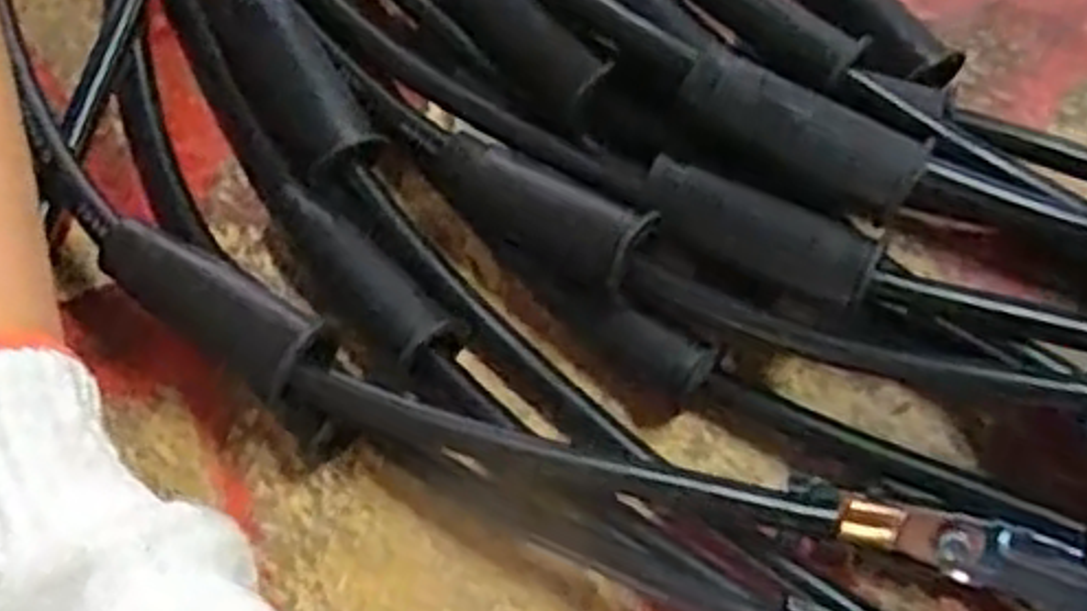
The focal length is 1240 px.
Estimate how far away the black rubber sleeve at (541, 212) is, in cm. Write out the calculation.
Endpoints: (434, 159), (630, 259)
Actual span ≈ 5.7 cm
Apparent span = √((630 − 434)² + (259 − 159)²) = 220 px
Depth = focal length × actual span ÷ apparent span = 1240 × 5.7 ÷ 220 = 32.1 cm
